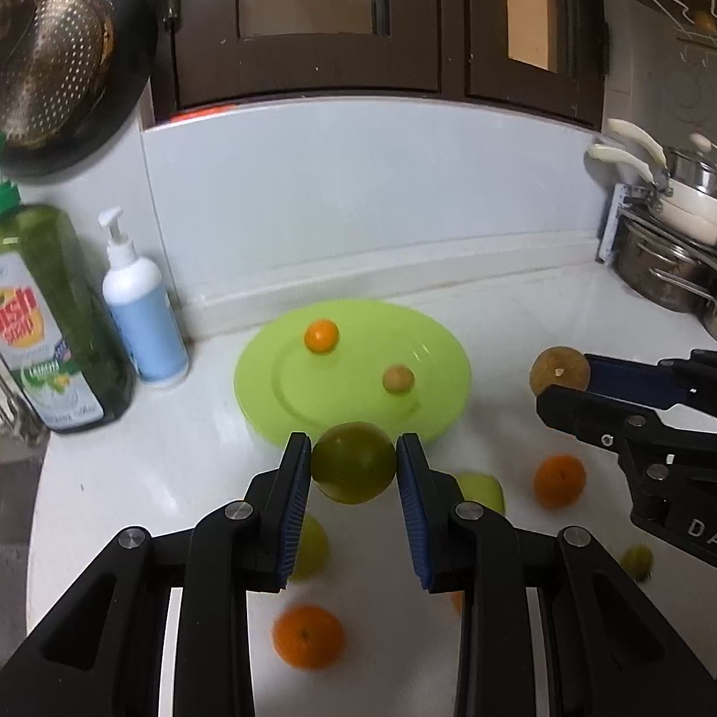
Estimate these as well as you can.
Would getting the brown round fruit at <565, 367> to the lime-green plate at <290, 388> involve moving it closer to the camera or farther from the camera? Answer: Farther
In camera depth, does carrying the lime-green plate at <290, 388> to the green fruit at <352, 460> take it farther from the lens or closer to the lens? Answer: Closer
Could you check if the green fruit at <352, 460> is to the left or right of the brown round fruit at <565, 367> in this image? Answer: Left
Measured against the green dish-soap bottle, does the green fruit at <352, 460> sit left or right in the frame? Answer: Right
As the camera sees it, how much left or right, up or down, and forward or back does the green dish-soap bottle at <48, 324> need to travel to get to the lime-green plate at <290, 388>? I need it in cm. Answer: 18.9 cm right / 5.6 cm down / 11.6 cm forward
